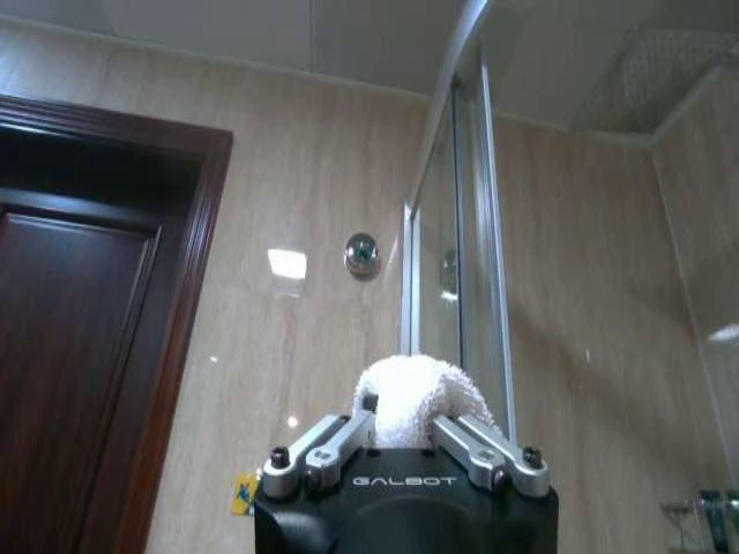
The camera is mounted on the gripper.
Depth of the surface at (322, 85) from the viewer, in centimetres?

118.5 cm

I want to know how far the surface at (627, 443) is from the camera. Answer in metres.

0.984 m

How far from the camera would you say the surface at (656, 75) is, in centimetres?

112.7 cm

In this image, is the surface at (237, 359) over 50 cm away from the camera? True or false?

true

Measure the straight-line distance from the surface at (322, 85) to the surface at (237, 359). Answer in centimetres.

68.4 cm

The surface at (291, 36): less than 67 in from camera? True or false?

true

